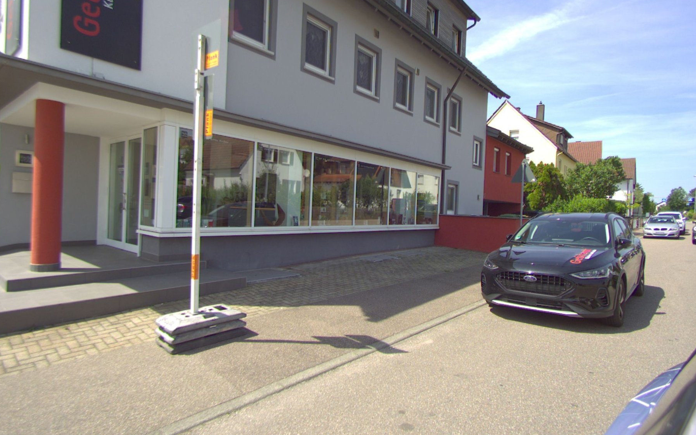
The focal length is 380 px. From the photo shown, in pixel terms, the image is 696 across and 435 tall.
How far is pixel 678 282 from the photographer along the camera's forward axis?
28.0ft

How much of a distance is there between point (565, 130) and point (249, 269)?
36.6 meters

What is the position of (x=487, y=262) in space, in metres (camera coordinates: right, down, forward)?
(2.21, 0.69, 6.15)

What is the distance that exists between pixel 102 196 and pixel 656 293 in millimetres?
11293

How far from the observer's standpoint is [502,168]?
63.7ft

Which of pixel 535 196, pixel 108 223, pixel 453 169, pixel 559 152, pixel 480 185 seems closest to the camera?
pixel 108 223

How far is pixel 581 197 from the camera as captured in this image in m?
26.9

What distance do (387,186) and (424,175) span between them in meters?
4.21

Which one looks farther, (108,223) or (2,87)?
(108,223)

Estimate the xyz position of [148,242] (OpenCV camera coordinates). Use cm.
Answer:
(-351, 42, 665)

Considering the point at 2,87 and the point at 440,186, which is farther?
the point at 440,186

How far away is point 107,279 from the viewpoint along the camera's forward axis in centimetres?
547

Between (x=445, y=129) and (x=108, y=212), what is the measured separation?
1102 cm

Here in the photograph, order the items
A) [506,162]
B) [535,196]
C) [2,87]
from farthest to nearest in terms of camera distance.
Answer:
[535,196] > [506,162] > [2,87]

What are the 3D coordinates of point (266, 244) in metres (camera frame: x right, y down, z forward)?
(-1.73, 0.55, 8.11)

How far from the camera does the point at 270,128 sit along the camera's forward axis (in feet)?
25.0

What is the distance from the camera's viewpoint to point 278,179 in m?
8.73

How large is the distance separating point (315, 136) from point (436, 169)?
6426 mm

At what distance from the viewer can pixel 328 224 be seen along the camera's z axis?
30.5 feet

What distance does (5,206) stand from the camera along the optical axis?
700 centimetres

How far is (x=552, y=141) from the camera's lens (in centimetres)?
3214

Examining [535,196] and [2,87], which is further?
[535,196]

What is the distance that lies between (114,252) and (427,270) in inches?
256
